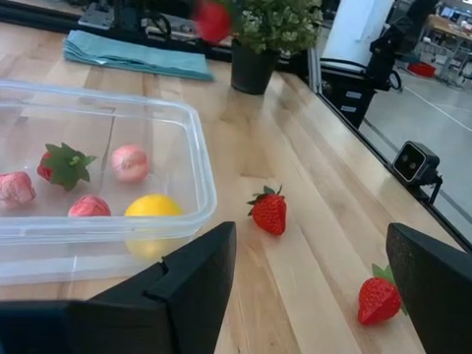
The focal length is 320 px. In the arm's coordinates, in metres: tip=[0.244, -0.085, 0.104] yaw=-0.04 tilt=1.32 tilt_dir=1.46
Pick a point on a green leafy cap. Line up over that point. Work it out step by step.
Green leafy cap: at (63, 163)
Going straight down, the gripper lands: below the picture
Offset right in the picture: about -0.171 m
Offset up in the picture: about 0.144 m
Picture right, in the arm's axes = (cos(yaw), sin(yaw)) = (cos(-0.04), sin(-0.04)) = (0.999, -0.040)
Picture up, in the arm's axes = (-sin(yaw), cos(yaw)) = (0.040, 0.999)
Move = offset right * picture right + offset up * picture up = -0.171 * (0.999, -0.040) + 0.144 * (0.040, 0.999) = (-0.165, 0.151) m
Target = tip + move = (0.244, -0.085) + (-0.165, 0.151) = (0.079, 0.066) m
Distance to move = sqrt((-0.165)^2 + 0.151^2) = 0.224 m
Lined up to begin with (within 0.02 m)? 0.224 >= 0.02, so no
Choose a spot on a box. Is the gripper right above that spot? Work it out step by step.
Box: at (86, 187)
Going straight down, the gripper lands: below the picture
Offset right in the picture: about -0.155 m
Offset up in the picture: about 0.147 m
Picture right, in the arm's axes = (cos(yaw), sin(yaw)) = (cos(-0.04), sin(-0.04)) = (0.999, -0.040)
Picture up, in the arm's axes = (-sin(yaw), cos(yaw)) = (0.040, 0.999)
Move = offset right * picture right + offset up * picture up = -0.155 * (0.999, -0.040) + 0.147 * (0.040, 0.999) = (-0.149, 0.153) m
Target = tip + move = (0.244, -0.085) + (-0.149, 0.153) = (0.095, 0.068) m
Distance to move = sqrt((-0.149)^2 + 0.153^2) = 0.214 m
Lined up (within 0.02 m)? 0.214 >= 0.02, so no
